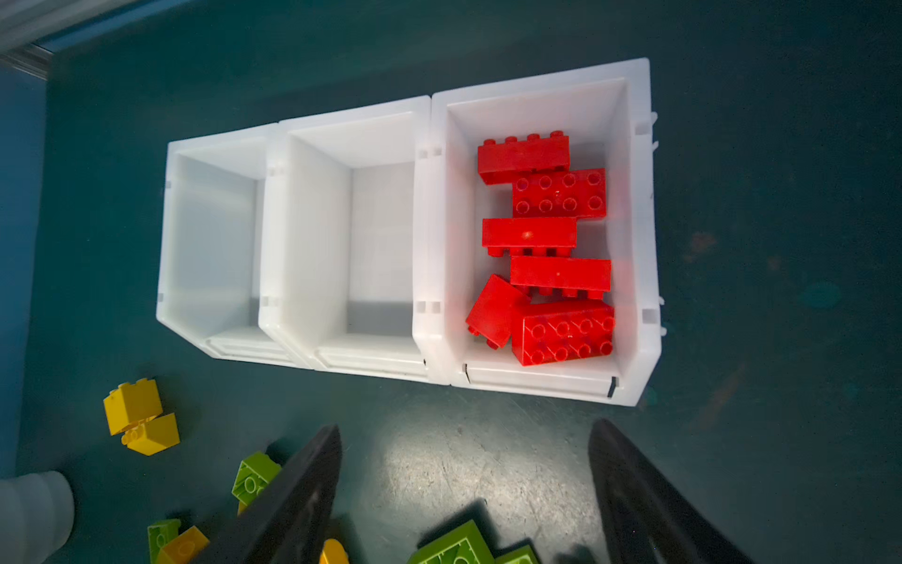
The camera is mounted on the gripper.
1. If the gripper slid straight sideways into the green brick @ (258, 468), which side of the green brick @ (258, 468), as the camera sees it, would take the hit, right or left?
right
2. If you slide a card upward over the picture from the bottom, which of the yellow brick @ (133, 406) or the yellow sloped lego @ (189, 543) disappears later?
the yellow brick
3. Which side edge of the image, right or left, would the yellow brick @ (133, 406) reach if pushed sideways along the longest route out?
right
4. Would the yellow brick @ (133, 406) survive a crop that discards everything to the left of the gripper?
no
